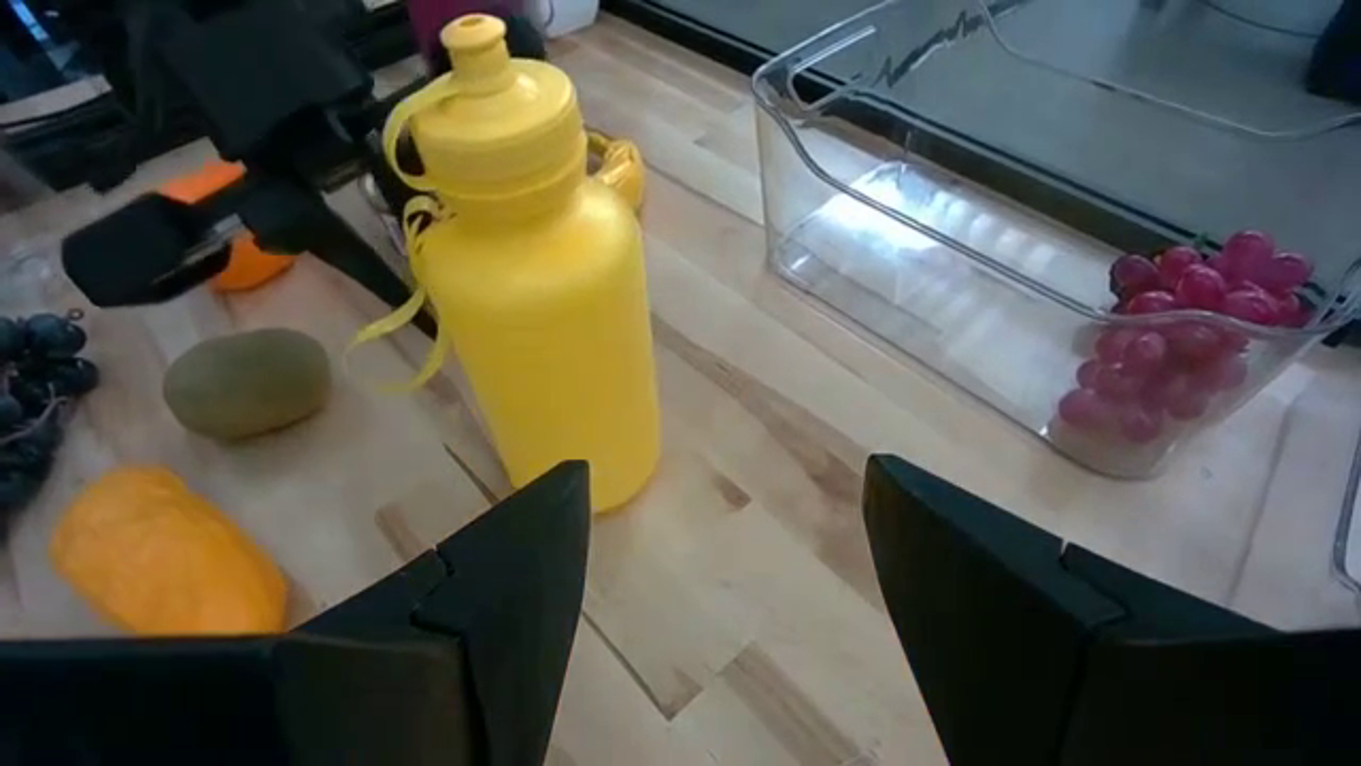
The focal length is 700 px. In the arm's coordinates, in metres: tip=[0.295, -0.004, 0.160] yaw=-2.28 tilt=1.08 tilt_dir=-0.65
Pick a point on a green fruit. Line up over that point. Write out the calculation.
Green fruit: pixel (247, 381)
Going straight down, the gripper lands at: (763, 755)
Error right in the picture ≈ -0.225 m
Error up in the picture ≈ 0.150 m
Picture right, in the arm's axes = (cos(yaw), sin(yaw)) = (cos(-2.28), sin(-2.28)) = (-0.651, -0.759)
Picture up, in the arm's axes = (-sin(yaw), cos(yaw)) = (0.759, -0.651)
Move = error right × picture right + error up × picture up = -0.225 × (-0.651, -0.759) + 0.150 × (0.759, -0.651) = (0.260, 0.073) m
Goal = tip + move = (0.295, -0.004) + (0.260, 0.073) = (0.555, 0.069) m
Distance to move = √(0.260² + 0.073²) = 0.270 m
Already lined up (within 0.02 m)? 0.270 ≥ 0.02, so no
